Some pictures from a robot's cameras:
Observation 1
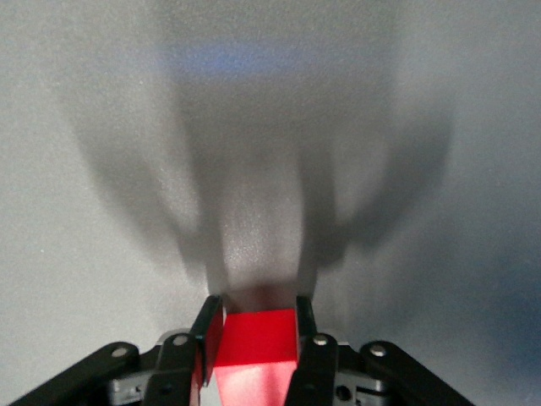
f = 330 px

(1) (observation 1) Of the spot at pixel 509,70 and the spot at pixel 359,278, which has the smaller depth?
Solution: the spot at pixel 509,70
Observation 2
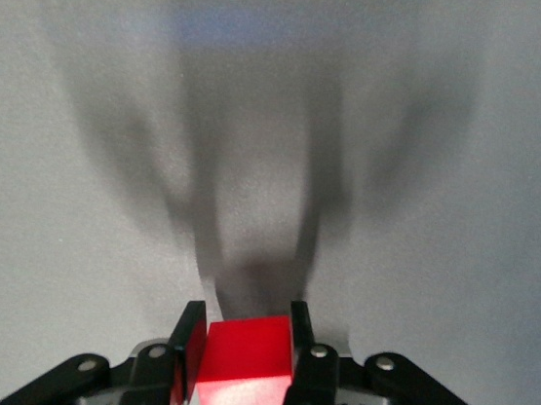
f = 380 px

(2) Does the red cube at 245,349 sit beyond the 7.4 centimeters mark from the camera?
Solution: yes
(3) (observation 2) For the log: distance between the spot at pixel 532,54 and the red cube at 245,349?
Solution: 14.5 centimeters
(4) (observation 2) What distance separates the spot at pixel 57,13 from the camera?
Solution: 11.1 centimeters
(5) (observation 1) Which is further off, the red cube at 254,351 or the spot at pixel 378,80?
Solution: the red cube at 254,351
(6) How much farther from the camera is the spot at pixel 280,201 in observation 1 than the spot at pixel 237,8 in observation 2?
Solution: 2.1 centimeters
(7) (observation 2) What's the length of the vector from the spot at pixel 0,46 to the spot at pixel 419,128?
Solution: 14.4 centimeters
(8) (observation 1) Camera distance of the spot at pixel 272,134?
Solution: 12.3 centimeters
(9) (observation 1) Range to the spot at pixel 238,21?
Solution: 10.5 centimeters
